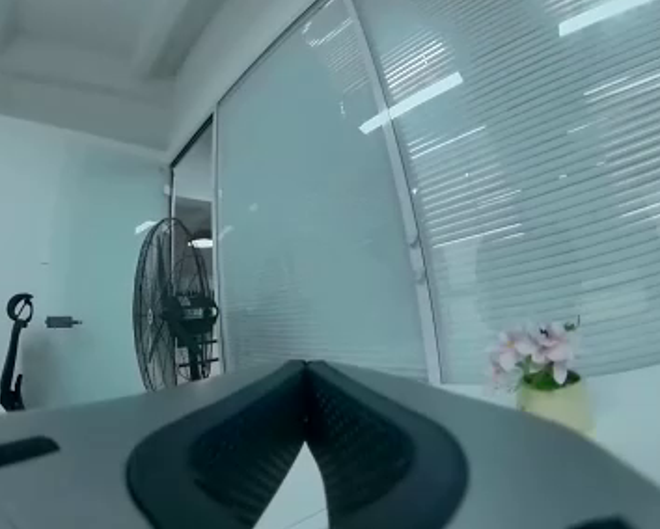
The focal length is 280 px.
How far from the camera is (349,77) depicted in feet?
2.90

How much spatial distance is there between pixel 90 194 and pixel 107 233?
34.5 cm

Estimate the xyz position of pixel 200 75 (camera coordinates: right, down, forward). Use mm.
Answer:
(-1032, -1510, 1810)

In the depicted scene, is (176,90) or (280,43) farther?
(176,90)

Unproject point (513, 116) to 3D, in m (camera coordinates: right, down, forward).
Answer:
(0.457, -0.346, 0.570)

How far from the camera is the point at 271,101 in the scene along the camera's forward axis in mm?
1182

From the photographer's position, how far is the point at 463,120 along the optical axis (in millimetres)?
655

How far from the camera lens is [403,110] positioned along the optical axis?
0.77 metres

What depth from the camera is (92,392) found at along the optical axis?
57.78 inches

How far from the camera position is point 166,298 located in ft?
3.27

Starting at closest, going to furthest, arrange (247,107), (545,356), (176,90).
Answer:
1. (545,356)
2. (247,107)
3. (176,90)

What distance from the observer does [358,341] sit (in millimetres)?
869

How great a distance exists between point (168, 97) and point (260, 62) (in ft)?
5.58

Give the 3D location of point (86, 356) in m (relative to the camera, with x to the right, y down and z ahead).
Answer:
(-1.610, 0.676, 1.489)

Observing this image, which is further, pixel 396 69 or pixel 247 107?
pixel 247 107

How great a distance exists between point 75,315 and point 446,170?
2256mm

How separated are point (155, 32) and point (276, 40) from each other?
1.56 meters

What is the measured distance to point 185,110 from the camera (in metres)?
1.96

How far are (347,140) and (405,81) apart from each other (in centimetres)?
27.0

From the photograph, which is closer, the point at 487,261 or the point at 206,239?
the point at 487,261

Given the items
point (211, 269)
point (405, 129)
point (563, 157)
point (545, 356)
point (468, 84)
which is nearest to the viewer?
point (545, 356)

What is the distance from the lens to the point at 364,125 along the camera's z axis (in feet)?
2.79

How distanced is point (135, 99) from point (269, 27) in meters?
1.74
